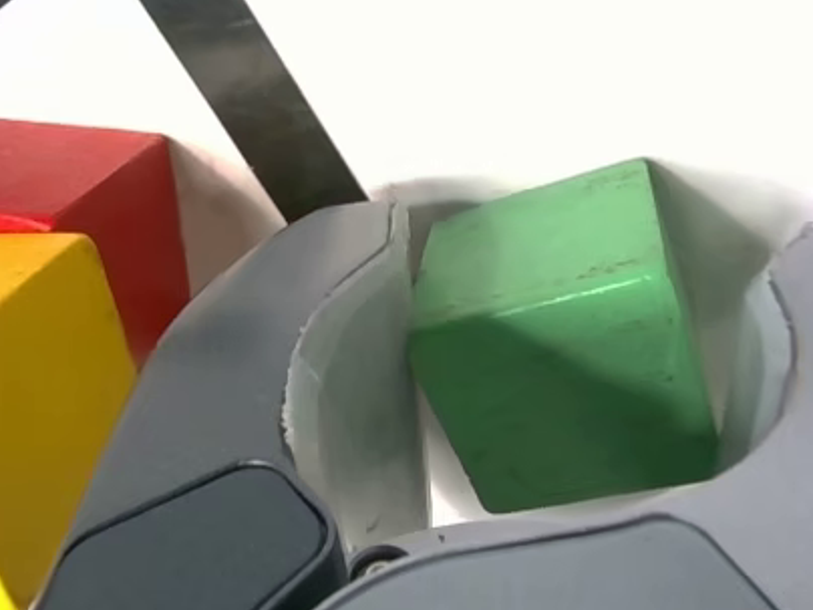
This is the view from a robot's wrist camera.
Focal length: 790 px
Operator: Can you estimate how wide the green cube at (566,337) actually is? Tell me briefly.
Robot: That'd be about 0.039 m.
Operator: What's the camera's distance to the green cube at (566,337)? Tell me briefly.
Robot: Close to 0.109 m.
